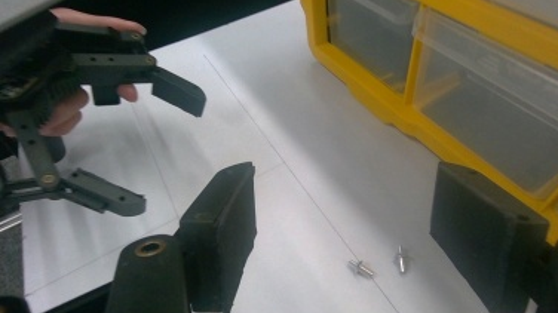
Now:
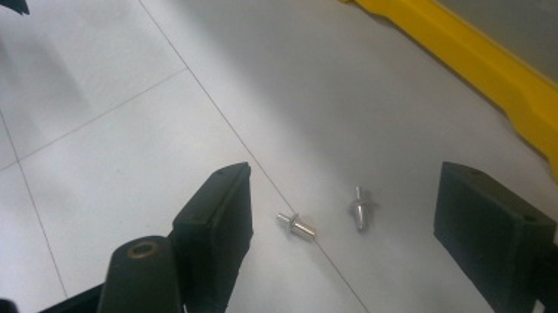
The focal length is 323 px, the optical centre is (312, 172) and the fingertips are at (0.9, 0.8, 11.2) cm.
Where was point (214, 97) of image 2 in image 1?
[302, 182]
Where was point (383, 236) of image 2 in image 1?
[417, 277]
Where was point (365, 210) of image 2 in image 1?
[405, 260]
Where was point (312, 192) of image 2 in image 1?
[370, 247]
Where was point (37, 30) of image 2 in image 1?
[186, 131]
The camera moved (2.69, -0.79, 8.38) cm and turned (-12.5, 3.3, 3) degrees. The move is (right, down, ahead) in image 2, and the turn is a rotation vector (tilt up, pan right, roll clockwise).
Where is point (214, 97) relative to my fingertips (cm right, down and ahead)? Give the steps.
Match in image 1: (302, 182)
Lens distortion: small
With the camera's turn undone = (302, 182) rotated by (12.5, -3.3, -3) degrees = (282, 112)
Parallax in x = 282 - 214 = 68 px
Pixels from centre = 282 - 312 = -30 px
Depth = (focal length × move right - pixels from centre × move ahead) / parallax = (323 × 2.69 - (-30) × 8.38) / 68 = (868.87 - (-251.4)) / 68 = 1120.27 / 68 = 16.5 cm
Right of the camera = (x - centre x) × depth / focal length = (214 - 312) × 16.5 / 323 = -5.0 cm
Down from the camera = (y - centre y) × depth / focal length = (97 - 172) × 16.5 / 323 = -3.8 cm
Offset = (right, down, depth) - fingertips = (-5.0, -3.8, 16.5) - (0.9, 0.8, 11.2) = (-5.9, -4.6, 5.3) cm
Between the fingers? no
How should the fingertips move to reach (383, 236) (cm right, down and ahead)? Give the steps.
Match in image 1: (417, 277)
Lens distortion: small
With the camera's turn undone = (417, 277) rotated by (12.5, -3.3, -3) degrees = (396, 197)
Parallax in y = 197 - 236 = -39 px
Pixels from centre = 197 - 172 = 25 px
Depth = (focal length × move down - pixels from centre × move ahead) / parallax = (323 × (-0.79) - 25 × 8.38) / (-39) = (-255.17 - 209.5) / (-39) = -464.67 / (-39) = 11.9 cm
Right of the camera = (x - centre x) × depth / focal length = (383 - 312) × 11.9 / 323 = 2.6 cm
Down from the camera = (y - centre y) × depth / focal length = (236 - 172) × 11.9 / 323 = 2.4 cm
Offset = (right, down, depth) - fingertips = (2.6, 2.4, 11.9) - (0.9, 0.8, 11.2) = (1.7, 1.6, 0.7) cm
Between the fingers? maybe
